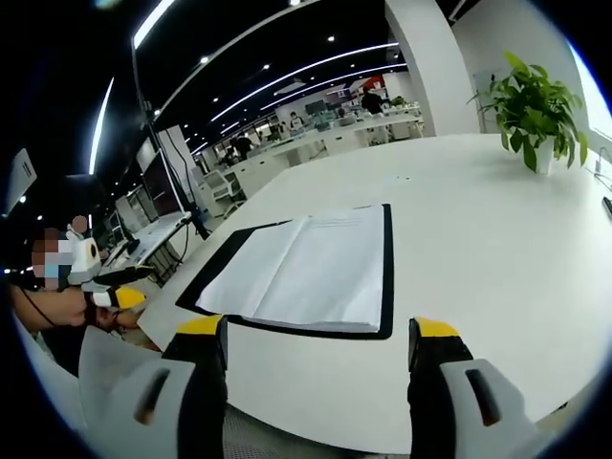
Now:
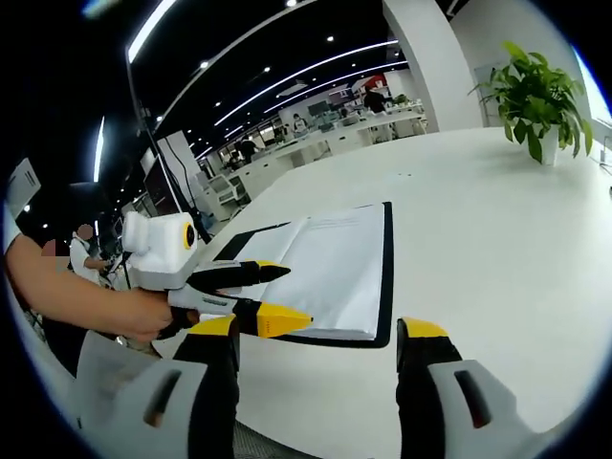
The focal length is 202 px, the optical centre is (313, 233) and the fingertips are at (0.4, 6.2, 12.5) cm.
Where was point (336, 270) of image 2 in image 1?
[339, 267]
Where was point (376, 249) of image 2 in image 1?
[377, 248]
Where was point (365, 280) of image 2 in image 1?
[368, 277]
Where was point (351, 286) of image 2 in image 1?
[355, 282]
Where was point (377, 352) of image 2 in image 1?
[381, 343]
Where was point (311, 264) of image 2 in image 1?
[314, 261]
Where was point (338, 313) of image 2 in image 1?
[343, 307]
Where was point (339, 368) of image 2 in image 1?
[346, 359]
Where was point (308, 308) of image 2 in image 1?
[313, 303]
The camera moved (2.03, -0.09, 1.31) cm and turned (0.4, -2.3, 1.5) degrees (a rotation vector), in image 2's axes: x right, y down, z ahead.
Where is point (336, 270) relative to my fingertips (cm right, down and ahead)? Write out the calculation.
In image 1: (339, 267)
Lens distortion: small
Without the rotation = (339, 267) rotated by (-0.4, 2.3, -1.5) degrees = (348, 268)
Parallax in x = 348 - 336 = 12 px
Pixels from centre = 348 - 313 = 35 px
Depth = (focal length × move right - pixels from centre × move ahead) / parallax = (202 × 2.03 - 35 × 1.31) / 12 = (410.06 - 45.85) / 12 = 364.21 / 12 = 30.4 cm
Right of the camera = (x - centre x) × depth / focal length = (336 - 313) × 30.4 / 202 = 3.5 cm
Down from the camera = (y - centre y) × depth / focal length = (270 - 233) × 30.4 / 202 = 5.6 cm
From the fingertips = (right, down, depth) - fingertips = (3.5, 5.6, 30.4) - (0.4, 6.2, 12.5) = (3.1, -0.6, 17.9) cm
Between the fingers? no
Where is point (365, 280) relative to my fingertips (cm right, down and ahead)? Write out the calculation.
In image 1: (368, 277)
Lens distortion: small
Without the rotation = (368, 277) rotated by (-0.4, 2.3, -1.5) degrees = (378, 277)
Parallax in x = 378 - 365 = 13 px
Pixels from centre = 378 - 313 = 65 px
Depth = (focal length × move right - pixels from centre × move ahead) / parallax = (202 × 2.03 - 65 × 1.31) / 13 = (410.06 - 85.15) / 13 = 324.91 / 13 = 25.0 cm
Right of the camera ≈ 6.7 cm
Down from the camera ≈ 6.1 cm
From the fingertips = (right, down, depth) - fingertips = (6.7, 6.1, 25.0) - (0.4, 6.2, 12.5) = (6.3, -0.1, 12.5) cm
Between the fingers? no
